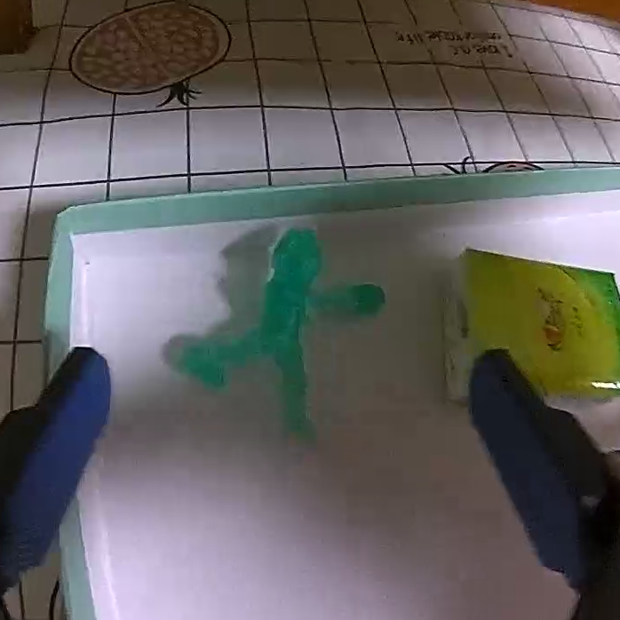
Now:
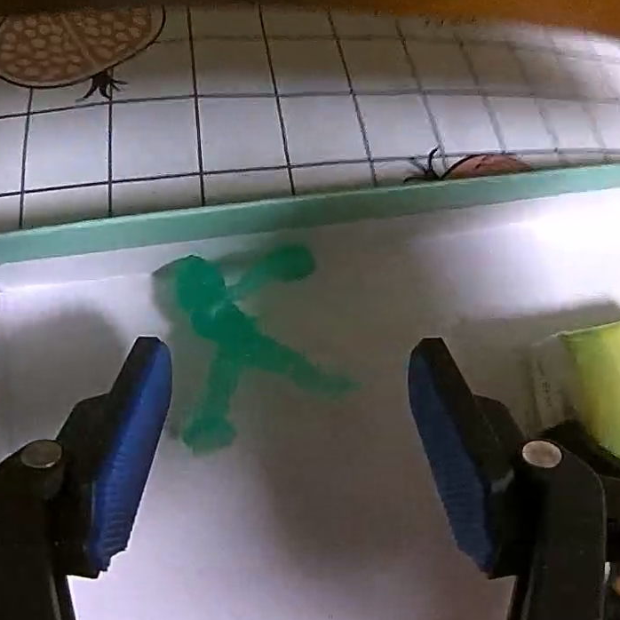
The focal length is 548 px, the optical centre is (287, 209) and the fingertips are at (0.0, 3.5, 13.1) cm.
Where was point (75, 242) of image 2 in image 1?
[164, 214]
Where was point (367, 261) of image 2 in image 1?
[411, 244]
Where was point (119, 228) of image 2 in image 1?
[203, 201]
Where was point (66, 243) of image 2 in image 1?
[156, 214]
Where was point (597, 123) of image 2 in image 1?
[608, 139]
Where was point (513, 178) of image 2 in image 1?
[534, 173]
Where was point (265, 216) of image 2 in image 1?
[325, 196]
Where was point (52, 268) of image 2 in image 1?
[141, 239]
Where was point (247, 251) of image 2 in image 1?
[308, 230]
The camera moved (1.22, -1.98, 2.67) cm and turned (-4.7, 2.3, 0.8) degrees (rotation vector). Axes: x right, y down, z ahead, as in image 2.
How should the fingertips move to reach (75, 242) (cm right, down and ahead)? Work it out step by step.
In image 1: (164, 214)
Lens distortion: small
Without the rotation = (164, 214) rotated by (4.7, -2.3, -0.8) degrees = (140, 171)
Disparity in y = 171 - 242 = -71 px
Pixels from centre = 171 - 209 = -38 px
Depth = (focal length · move down - pixels from centre · move ahead) / disparity = (548 · (-1.98) - (-38) · 2.67) / (-71) = (-1085.04 - (-101.46)) / (-71) = -983.58 / (-71) = 13.9 cm
Right of the camera ≈ -5.7 cm
Down from the camera ≈ 0.9 cm
Offset = (right, down, depth) - fingertips = (-5.7, 0.9, 13.9) - (0.0, 3.5, 13.1) = (-5.7, -2.6, 0.8) cm
If I closed now, would that point be between the fingertips? no
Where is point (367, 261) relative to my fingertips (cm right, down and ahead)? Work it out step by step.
In image 1: (411, 244)
Lens distortion: small
Without the rotation = (411, 244) rotated by (4.7, -2.3, -0.8) degrees = (388, 197)
Disparity in y = 197 - 261 = -64 px
Pixels from centre = 197 - 209 = -12 px
Depth = (focal length · move down - pixels from centre · move ahead) / disparity = (548 · (-1.98) - (-12) · 2.67) / (-64) = (-1085.04 - (-32.04)) / (-64) = -1053 / (-64) = 16.5 cm
Right of the camera = (x - centre x) · depth / focal length = (367 - 287) · 16.5 / 548 = 2.4 cm
Down from the camera = (y - centre y) · depth / focal length = (261 - 209) · 16.5 / 548 = 1.6 cm
Offset = (right, down, depth) - fingertips = (2.4, 1.6, 16.5) - (0.0, 3.5, 13.1) = (2.4, -1.9, 3.4) cm
If I closed now, would that point be between the fingertips? no
